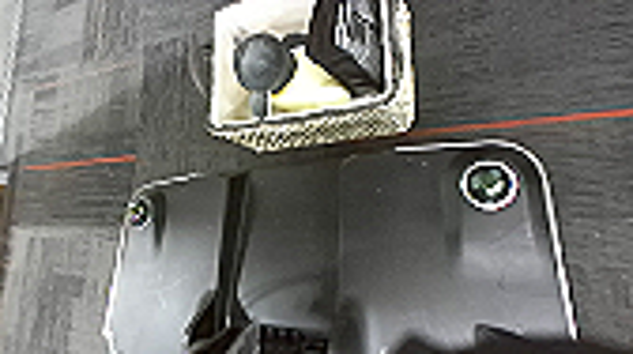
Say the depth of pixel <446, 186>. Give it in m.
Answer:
0.380
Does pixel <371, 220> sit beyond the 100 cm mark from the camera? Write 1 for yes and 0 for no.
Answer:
0
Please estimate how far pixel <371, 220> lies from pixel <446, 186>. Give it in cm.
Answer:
9.7
